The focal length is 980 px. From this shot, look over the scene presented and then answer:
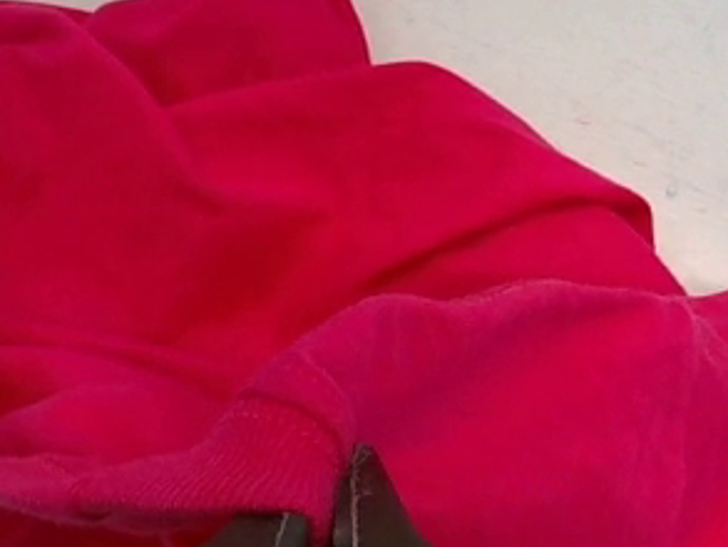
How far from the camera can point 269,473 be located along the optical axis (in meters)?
0.13

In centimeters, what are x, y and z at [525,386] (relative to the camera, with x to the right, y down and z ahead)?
(3.5, 2.5, 21.0)

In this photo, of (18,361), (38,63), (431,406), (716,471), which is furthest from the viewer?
(38,63)

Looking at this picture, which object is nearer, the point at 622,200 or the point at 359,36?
the point at 622,200

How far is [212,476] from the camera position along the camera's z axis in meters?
0.13

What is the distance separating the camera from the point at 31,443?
239mm

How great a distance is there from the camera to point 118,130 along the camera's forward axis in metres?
0.30

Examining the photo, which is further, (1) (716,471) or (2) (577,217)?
(2) (577,217)

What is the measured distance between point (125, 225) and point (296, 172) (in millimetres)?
57

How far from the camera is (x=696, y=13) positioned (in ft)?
1.23

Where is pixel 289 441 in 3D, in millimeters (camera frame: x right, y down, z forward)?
(-11, 24, 138)

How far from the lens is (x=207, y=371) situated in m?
0.29

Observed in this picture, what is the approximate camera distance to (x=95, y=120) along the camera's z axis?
11.85 inches

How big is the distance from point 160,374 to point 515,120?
0.14 meters

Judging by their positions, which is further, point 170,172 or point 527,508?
point 170,172

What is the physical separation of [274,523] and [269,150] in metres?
0.22

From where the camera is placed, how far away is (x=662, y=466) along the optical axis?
226mm

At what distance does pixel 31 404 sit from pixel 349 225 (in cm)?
11.3

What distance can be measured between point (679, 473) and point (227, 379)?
0.13m

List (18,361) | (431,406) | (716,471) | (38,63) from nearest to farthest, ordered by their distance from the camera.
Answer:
(431,406) < (716,471) < (18,361) < (38,63)

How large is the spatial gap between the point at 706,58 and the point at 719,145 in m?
0.04

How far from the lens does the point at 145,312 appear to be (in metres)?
0.29

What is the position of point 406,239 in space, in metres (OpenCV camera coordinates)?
(0.013, -0.010, 0.310)
